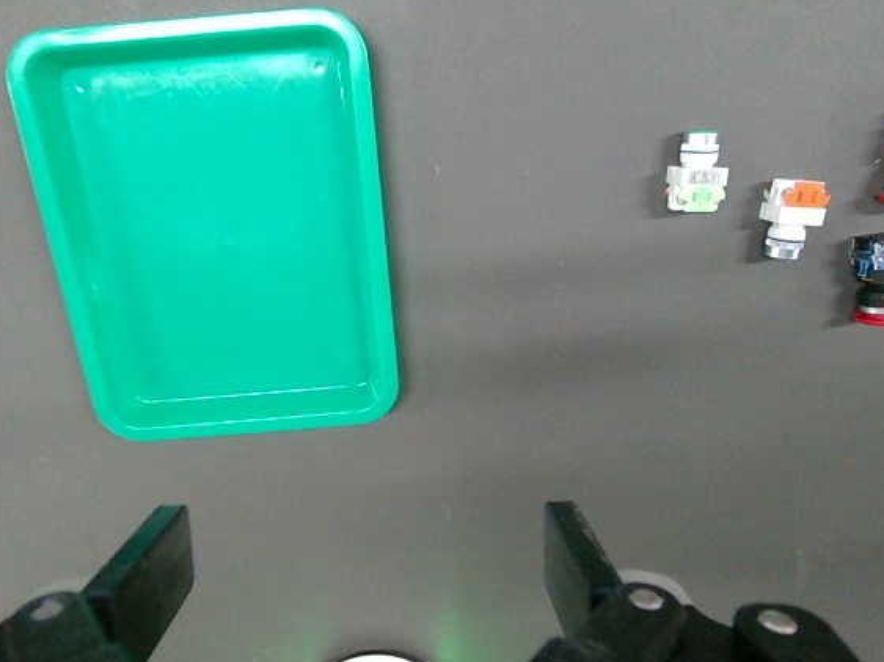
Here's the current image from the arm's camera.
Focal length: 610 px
The gripper is lined up with the green tray at (208, 221) once it moves 6.2 inches left and 4.3 inches up.
Only counting the approach direction, the green tray at (208, 221) is forward of the fingertip plane by 13.8 inches.
